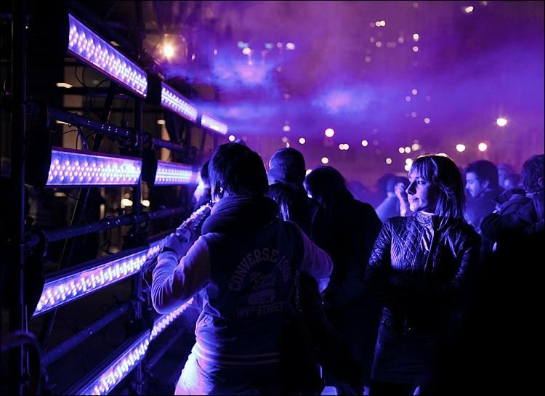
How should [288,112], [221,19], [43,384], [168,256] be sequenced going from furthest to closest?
[288,112], [221,19], [43,384], [168,256]

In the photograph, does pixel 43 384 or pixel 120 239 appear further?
pixel 120 239

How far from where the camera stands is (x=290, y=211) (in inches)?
127

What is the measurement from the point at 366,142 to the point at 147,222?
30.3m

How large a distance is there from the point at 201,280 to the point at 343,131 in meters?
27.7

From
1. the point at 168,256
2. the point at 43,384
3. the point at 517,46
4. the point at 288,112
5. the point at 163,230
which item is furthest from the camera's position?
the point at 288,112

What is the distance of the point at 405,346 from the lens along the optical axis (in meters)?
2.79

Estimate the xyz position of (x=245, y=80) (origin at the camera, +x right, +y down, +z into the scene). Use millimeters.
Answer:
(-532, -2298, 9320)

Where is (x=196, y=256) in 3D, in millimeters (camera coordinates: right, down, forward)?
(-325, 252, 2045)

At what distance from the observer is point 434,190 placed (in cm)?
284

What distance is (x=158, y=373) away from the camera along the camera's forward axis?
5.22 metres

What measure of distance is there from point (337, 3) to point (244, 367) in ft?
42.8

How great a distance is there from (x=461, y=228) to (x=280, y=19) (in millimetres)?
9592

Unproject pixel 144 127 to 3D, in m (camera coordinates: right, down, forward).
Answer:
(-2.73, -1.51, 10.22)

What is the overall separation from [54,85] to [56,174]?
7.55 feet

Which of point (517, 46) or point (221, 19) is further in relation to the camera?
point (517, 46)

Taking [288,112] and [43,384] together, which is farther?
[288,112]

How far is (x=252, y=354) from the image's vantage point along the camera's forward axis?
220 cm

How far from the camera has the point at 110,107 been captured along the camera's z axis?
13.6 ft

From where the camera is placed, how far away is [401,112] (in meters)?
32.4

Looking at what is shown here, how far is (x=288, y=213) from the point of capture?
10.6 feet

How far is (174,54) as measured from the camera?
7.41 meters

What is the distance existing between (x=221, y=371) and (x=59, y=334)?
5.39m
